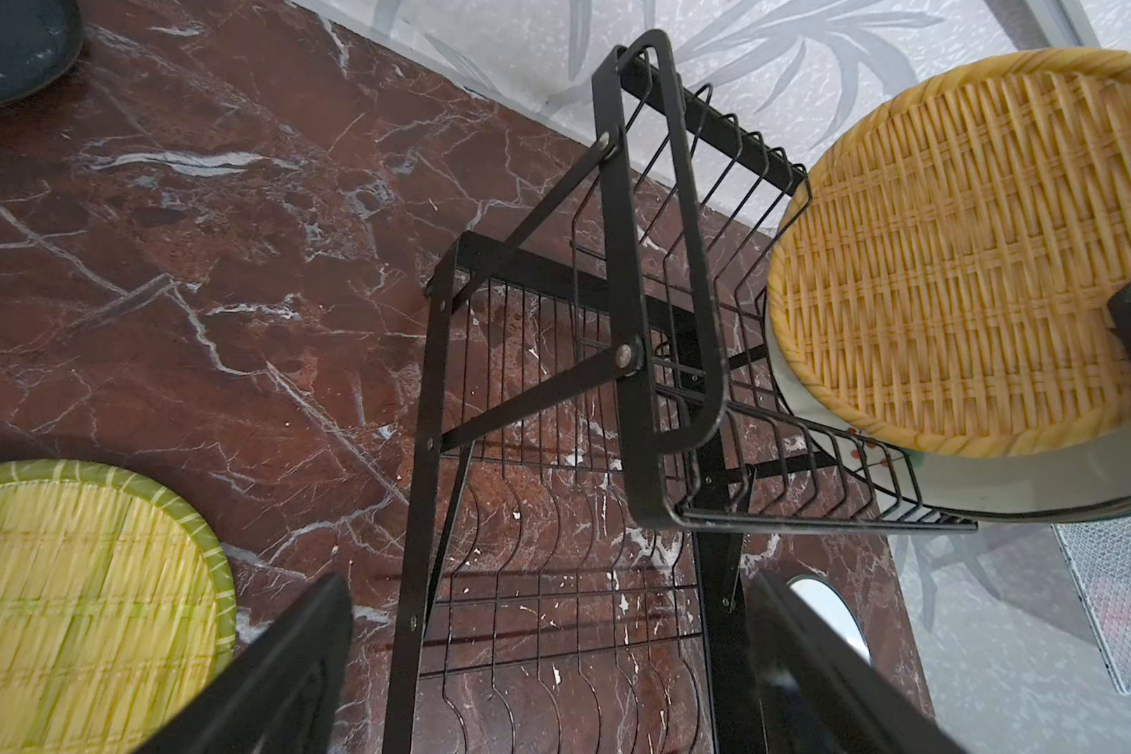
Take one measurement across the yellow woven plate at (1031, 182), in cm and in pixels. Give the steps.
True span ≈ 18.1 cm
Edges: (997, 57), (997, 456)
Span in the image = 456 − 57 = 399 px
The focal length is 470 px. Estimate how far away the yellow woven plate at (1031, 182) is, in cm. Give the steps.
Distance from the camera = focal length × true span ÷ span in the image = 470 × 18.1 ÷ 399 = 21.3 cm
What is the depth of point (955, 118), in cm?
24.3
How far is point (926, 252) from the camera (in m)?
0.247
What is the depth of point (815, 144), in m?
0.676
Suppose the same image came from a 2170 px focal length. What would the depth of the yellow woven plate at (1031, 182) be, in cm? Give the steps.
Distance from the camera = focal length × true span ÷ span in the image = 2170 × 18.1 ÷ 399 = 98.4 cm
